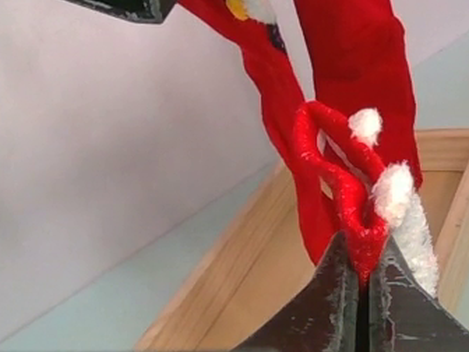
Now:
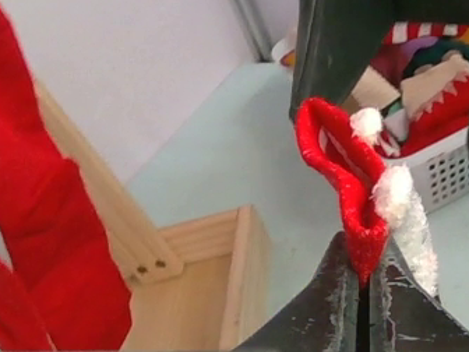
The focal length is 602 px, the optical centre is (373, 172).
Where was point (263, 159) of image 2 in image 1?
out of view
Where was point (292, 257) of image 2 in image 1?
out of view
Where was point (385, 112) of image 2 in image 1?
out of view
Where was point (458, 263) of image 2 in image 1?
out of view
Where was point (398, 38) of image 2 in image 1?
out of view
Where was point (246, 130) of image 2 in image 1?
out of view
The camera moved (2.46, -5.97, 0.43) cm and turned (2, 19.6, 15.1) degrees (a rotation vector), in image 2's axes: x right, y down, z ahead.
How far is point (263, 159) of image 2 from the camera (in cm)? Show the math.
In image 1: out of view, so can't triangulate
Depth ≈ 76.9 cm
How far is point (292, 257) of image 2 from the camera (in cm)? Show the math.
In image 1: out of view, so can't triangulate
Depth ≈ 62.1 cm
